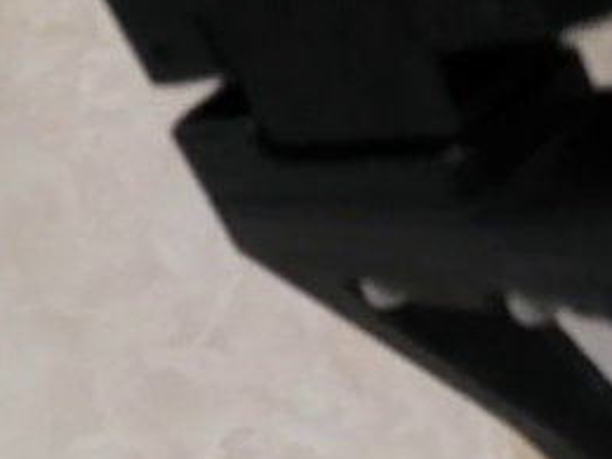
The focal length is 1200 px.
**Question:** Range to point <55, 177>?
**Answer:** 27.1 cm.

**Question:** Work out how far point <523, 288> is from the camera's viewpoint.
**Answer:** 10.3 cm.

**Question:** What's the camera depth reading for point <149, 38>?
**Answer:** 11.9 cm.

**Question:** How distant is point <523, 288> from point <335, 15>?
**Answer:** 2.8 cm.

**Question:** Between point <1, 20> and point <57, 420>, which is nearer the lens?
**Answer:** Point <57, 420>.

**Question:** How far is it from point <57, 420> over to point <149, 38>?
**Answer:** 12.4 cm.

